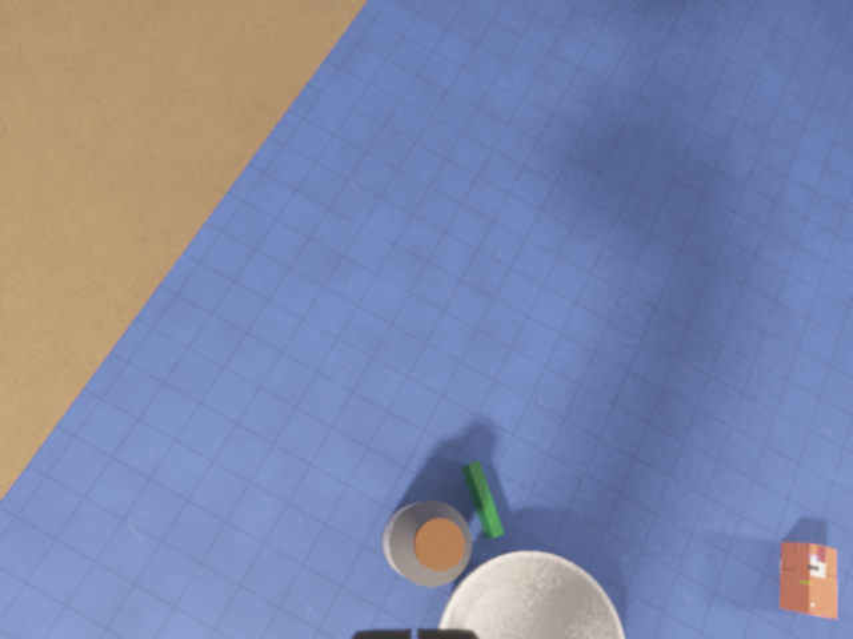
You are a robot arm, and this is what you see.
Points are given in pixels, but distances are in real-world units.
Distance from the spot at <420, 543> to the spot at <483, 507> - 115 millimetres
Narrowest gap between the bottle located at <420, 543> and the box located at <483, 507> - 26 millimetres
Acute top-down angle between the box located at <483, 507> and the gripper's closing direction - 72°
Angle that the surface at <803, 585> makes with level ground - 89°
